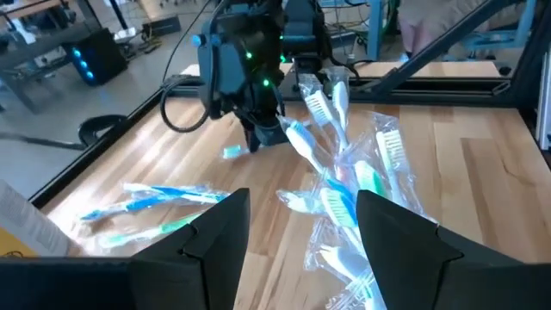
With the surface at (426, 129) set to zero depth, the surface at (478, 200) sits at -0.12 m.
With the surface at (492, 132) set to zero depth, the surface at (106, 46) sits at 2.58 m.
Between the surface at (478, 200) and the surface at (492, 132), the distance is 0.15 m.
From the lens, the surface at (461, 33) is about 0.41 m away.
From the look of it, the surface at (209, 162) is 0.48 m from the camera.
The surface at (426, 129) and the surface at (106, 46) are 3.51 m apart.
